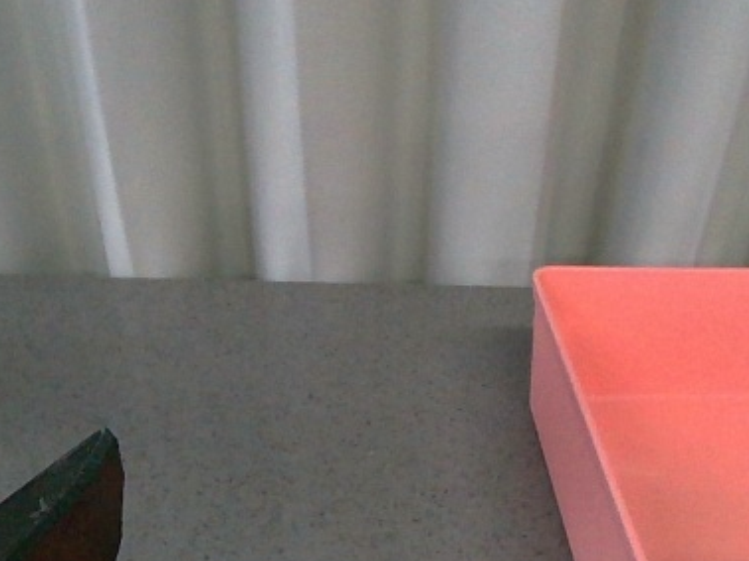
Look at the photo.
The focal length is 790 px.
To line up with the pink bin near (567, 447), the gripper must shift right.
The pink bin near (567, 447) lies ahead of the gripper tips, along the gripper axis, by 25.5 cm.
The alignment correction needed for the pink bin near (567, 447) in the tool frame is 10.0 cm right and 22.8 cm down.
